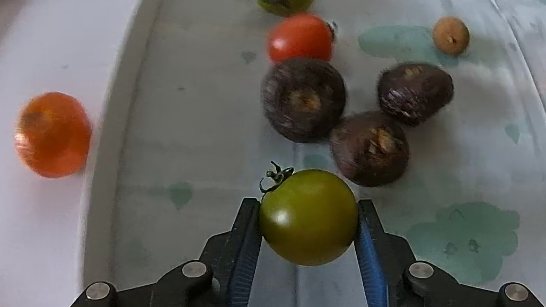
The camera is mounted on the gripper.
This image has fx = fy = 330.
The vector from the white tray at (64, 18) to the green tomato at (308, 217) has a length of 0.226m.
A grasp on the green tomato at (308, 217) requires a jaw opening of about 0.033m.
When the white tray and the green tomato at (308, 217) are compared by distance to the camera, the closer is the green tomato.
The camera is separated from the smooth orange at (52, 129) by 0.113m.
